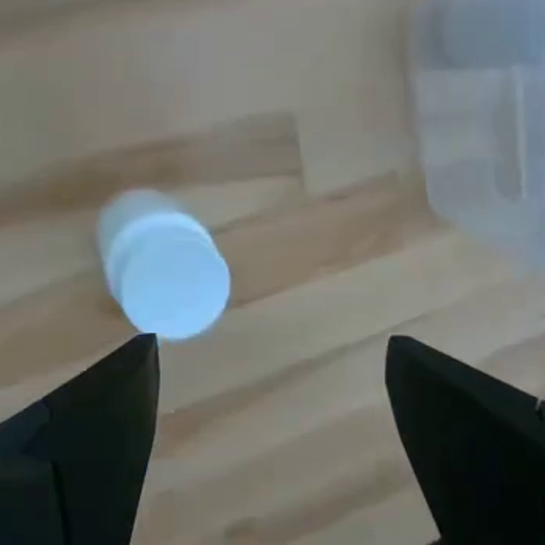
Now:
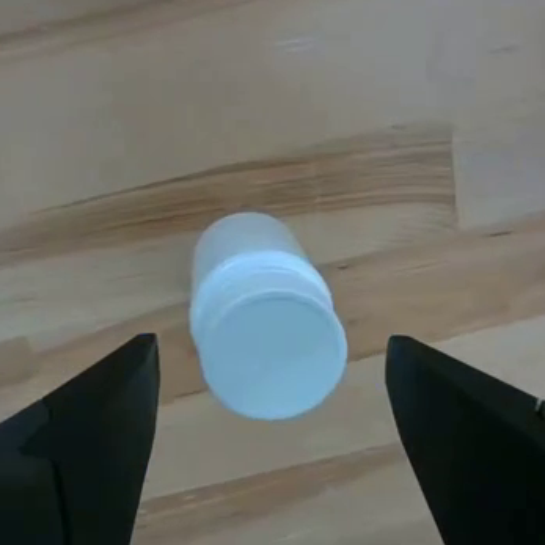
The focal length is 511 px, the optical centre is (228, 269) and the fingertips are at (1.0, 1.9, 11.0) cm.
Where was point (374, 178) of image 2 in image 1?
[237, 157]
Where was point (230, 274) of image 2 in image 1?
[137, 231]
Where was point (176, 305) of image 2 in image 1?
[87, 271]
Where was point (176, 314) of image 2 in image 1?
[86, 280]
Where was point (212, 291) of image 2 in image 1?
[123, 246]
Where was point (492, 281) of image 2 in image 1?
[336, 235]
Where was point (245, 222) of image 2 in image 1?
[139, 196]
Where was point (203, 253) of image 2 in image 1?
[107, 222]
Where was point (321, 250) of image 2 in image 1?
[202, 216]
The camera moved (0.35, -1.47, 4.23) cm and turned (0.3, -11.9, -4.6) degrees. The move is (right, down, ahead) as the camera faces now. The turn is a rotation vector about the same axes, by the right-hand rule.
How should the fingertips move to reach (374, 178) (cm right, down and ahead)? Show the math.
Same point in image 1: (237, 157)
Lens distortion: small
With the camera's turn undone = (237, 157) rotated by (-0.3, 11.9, 4.6) degrees = (354, 162)
Parallax in x = 354 - 374 = -20 px
Pixels from centre = 354 - 228 = 126 px
Depth = (focal length × move right - pixels from centre × move ahead) / parallax = (511 × 0.35 - 126 × 4.23) / (-20) = (178.85 - 532.98) / (-20) = -354.13 / (-20) = 17.7 cm
Right of the camera = (x - centre x) × depth / focal length = (374 - 228) × 17.7 / 511 = 5.1 cm
Down from the camera = (y - centre y) × depth / focal length = (178 - 269) × 17.7 / 511 = -3.2 cm
Offset = (right, down, depth) - fingertips = (5.1, -3.2, 17.7) - (1.0, 1.9, 11.0) = (4.1, -5.1, 6.7) cm
Would closing now pinch that exact spot? no
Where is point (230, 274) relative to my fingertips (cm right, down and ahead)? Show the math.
Same point in image 1: (137, 231)
Lens distortion: small
With the camera's turn undone = (137, 231) rotated by (-0.3, 11.9, 4.6) degrees = (247, 231)
Parallax in y = 231 - 274 = -43 px
Pixels from centre = 231 - 269 = -38 px
Depth = (focal length × move down - pixels from centre × move ahead) / parallax = (511 × (-1.47) - (-38) × 4.23) / (-43) = (-751.17 - (-160.74)) / (-43) = -590.43 / (-43) = 13.7 cm
Right of the camera = (x - centre x) × depth / focal length = (230 - 228) × 13.7 / 511 = 0.1 cm
Down from the camera = (y - centre y) × depth / focal length = (274 - 269) × 13.7 / 511 = 0.1 cm
Offset = (right, down, depth) - fingertips = (0.1, 0.1, 13.7) - (1.0, 1.9, 11.0) = (-0.9, -1.8, 2.7) cm
Would closing now pinch that exact spot? no
